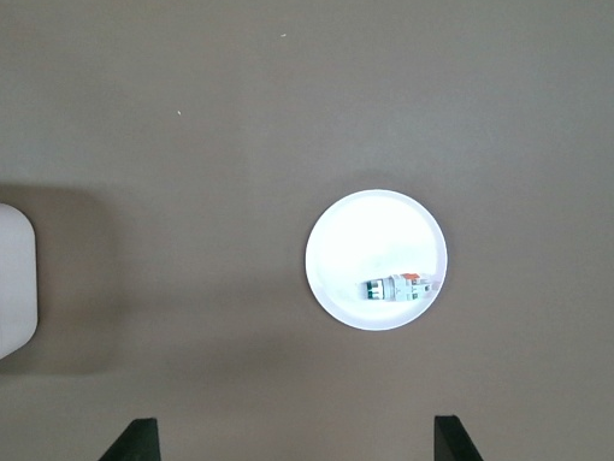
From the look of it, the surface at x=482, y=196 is 0.611 m from the camera.
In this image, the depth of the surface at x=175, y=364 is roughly 0.637 m.
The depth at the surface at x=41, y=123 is 0.630 m.
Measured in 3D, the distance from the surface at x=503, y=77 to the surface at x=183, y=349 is 0.559 m.
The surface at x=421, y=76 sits 0.607 m from the camera.
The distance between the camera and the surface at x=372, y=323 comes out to 0.611 m.
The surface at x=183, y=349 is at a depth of 0.636 m.
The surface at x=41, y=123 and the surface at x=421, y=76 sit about 0.501 m from each other.
